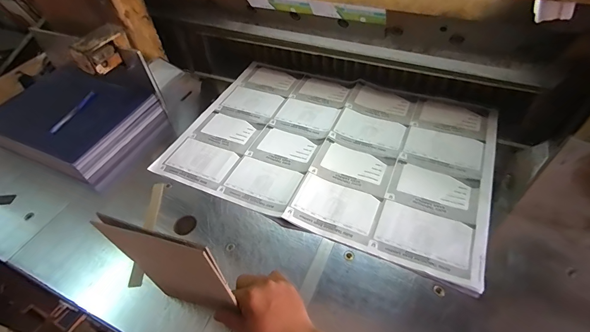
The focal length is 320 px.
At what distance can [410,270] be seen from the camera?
1.604ft

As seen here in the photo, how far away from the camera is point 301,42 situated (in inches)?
27.34

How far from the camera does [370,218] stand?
1.817 feet

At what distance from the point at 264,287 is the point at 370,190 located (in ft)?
0.914

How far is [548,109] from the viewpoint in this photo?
58.6 centimetres

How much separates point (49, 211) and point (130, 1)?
0.461m

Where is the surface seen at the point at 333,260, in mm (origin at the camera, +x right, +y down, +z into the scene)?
(62, 152, 510)

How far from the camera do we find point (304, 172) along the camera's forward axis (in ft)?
2.049

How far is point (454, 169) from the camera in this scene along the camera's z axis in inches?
23.74

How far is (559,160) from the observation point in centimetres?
43.4

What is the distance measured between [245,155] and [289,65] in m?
0.317

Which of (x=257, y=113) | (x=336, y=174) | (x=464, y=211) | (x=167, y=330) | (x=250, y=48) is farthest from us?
(x=250, y=48)

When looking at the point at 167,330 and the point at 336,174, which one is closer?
the point at 167,330

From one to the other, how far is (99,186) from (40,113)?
0.281 meters

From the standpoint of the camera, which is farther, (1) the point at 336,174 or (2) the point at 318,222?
(1) the point at 336,174

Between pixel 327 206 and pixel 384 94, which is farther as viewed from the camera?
pixel 384 94

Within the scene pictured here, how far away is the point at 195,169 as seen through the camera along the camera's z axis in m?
0.661

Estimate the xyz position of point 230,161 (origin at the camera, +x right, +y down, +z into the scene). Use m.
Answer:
(-0.136, -0.010, 0.668)

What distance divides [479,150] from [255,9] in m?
0.527

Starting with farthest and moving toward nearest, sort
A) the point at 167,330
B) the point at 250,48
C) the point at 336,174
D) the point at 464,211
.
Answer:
the point at 250,48 > the point at 336,174 > the point at 464,211 > the point at 167,330

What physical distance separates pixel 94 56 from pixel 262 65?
0.401 metres

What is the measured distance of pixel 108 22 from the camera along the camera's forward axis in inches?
27.57

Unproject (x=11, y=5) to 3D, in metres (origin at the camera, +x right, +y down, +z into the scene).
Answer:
(-1.210, -0.684, 1.352)
